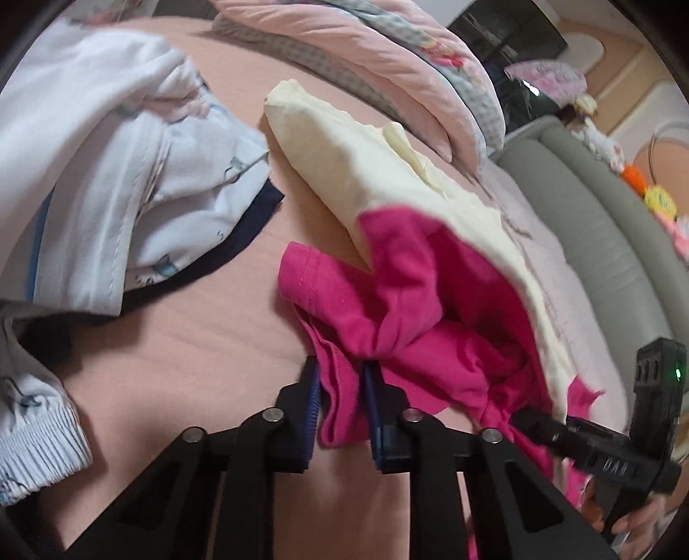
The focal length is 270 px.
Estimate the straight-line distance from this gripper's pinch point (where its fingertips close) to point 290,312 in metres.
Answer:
0.035

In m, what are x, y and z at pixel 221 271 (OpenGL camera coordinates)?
(-0.062, 0.008, -0.126)

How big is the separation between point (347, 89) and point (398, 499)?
0.807 meters

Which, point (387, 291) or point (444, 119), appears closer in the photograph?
point (387, 291)

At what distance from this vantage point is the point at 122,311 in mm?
85

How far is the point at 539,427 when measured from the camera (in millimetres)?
126

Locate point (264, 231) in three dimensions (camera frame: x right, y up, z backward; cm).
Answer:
(-4.8, 3.4, -15.5)

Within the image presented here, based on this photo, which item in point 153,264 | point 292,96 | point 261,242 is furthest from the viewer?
point 292,96

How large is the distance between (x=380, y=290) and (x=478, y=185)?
32.88 inches

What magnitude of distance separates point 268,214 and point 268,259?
1.26 inches

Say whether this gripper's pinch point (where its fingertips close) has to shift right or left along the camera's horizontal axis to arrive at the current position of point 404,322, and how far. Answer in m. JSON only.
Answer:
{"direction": "right", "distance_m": 0.029}

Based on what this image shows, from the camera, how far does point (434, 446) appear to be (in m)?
0.060

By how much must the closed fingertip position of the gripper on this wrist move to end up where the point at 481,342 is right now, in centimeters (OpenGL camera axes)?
(8.8, 0.0, -1.6)

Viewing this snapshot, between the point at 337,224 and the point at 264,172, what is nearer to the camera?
the point at 264,172

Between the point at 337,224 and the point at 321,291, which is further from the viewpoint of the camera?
the point at 337,224

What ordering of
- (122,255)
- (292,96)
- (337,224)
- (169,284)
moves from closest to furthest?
(122,255) < (169,284) < (337,224) < (292,96)

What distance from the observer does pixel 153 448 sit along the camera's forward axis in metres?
0.066

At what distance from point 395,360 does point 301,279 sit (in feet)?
0.211

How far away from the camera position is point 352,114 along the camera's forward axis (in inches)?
16.60

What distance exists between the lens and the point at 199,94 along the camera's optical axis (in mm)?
119

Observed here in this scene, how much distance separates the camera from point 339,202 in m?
0.169

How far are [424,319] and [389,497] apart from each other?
0.321ft

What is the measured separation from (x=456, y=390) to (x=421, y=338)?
4.3 centimetres

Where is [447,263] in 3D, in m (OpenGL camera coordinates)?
(0.055, 0.012, -0.128)

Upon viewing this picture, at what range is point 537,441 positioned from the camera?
4.76 inches

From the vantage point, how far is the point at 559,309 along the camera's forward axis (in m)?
0.473

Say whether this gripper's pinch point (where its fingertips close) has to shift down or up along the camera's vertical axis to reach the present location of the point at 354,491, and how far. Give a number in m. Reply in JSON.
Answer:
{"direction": "down", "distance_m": 0.063}
